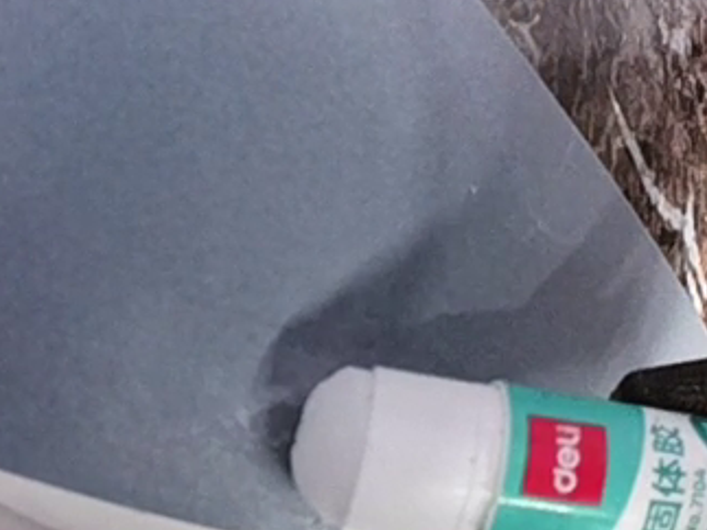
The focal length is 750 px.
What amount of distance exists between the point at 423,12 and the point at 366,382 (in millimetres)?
53

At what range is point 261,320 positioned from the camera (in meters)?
0.09

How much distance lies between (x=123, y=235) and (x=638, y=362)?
0.12 meters

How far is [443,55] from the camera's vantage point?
10.6 cm

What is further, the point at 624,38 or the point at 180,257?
the point at 624,38

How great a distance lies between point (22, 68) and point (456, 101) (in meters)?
0.06

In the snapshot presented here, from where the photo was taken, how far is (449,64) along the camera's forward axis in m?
0.11

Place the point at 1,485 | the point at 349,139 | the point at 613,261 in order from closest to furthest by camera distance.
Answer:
1. the point at 1,485
2. the point at 349,139
3. the point at 613,261

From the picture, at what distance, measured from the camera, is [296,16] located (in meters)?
0.09

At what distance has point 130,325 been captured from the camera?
78 millimetres

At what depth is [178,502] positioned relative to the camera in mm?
84

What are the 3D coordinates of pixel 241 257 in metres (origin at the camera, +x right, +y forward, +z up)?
(-0.013, 0.087, 0.001)

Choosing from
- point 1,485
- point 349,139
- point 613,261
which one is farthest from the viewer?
point 613,261

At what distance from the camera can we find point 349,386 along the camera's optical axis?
0.09 m

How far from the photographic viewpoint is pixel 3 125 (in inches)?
2.65

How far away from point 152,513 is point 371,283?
0.04 m

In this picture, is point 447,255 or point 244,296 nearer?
point 244,296

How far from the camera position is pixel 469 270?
0.11 metres

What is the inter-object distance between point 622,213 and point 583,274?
1.8 cm

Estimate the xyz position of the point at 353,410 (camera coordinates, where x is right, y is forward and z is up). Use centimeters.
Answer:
(0.0, 8.6, -1.7)

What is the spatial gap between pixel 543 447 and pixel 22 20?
73 mm

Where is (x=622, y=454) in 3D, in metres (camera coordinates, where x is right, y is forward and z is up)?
(0.032, 0.083, -0.022)

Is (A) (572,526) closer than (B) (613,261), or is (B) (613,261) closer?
(A) (572,526)
